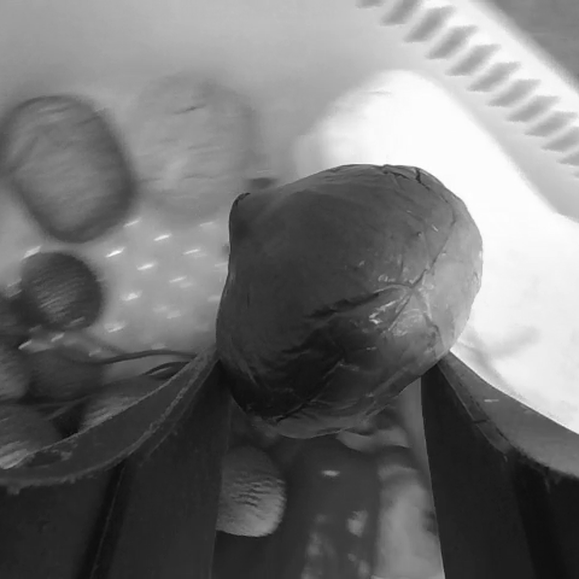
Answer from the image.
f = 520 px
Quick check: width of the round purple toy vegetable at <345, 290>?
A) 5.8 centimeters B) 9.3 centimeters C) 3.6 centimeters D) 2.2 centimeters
A) 5.8 centimeters
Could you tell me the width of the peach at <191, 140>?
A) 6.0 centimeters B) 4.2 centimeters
A) 6.0 centimeters
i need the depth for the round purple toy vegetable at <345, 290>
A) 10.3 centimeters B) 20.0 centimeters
A) 10.3 centimeters
